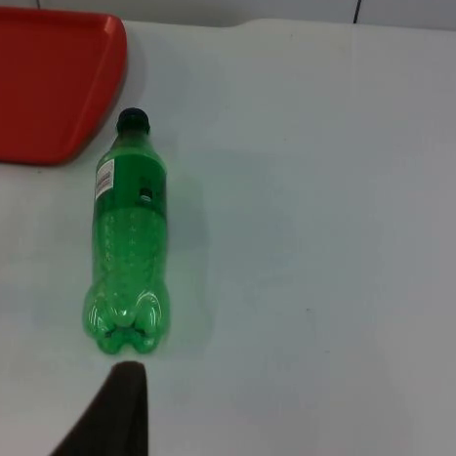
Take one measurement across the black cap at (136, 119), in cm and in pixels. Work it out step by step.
Real size ≈ 2.7 cm
Opposite edges: (118, 119), (148, 120)
Size in the image = sqrt((148 - 118)^2 + (120 - 119)^2) = 30 px
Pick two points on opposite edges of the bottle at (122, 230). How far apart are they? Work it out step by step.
Real size ≈ 5.7 cm
Opposite edges: (92, 230), (166, 230)
Size in the image = 166 - 92 = 74 px
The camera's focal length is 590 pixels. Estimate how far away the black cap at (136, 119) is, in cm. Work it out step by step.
Depth = focal length * real size / size in the image = 590 * 2.7 / 30 = 53.1 cm
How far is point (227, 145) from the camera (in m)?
0.584
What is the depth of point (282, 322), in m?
0.454
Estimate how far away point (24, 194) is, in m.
0.545
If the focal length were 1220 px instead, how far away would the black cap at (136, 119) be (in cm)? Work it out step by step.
Depth = focal length * real size / size in the image = 1220 * 2.7 / 30 = 109.8 cm
